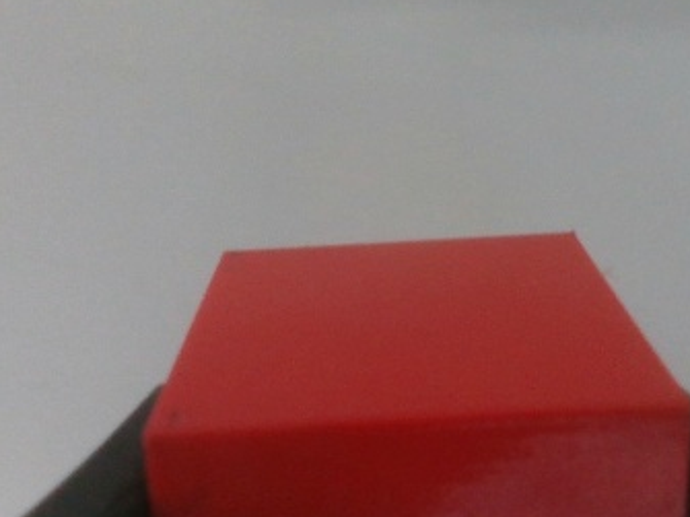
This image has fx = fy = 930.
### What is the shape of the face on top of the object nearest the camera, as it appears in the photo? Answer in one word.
Trapezoid

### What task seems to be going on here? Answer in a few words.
Handling a red block

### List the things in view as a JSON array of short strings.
["red block", "pale grey surface", "dark blurry shape at the lower left"]

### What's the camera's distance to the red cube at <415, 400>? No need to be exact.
approximately 90 millimeters

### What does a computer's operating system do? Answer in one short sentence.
It manages the computer's hardware and lets other programs run.

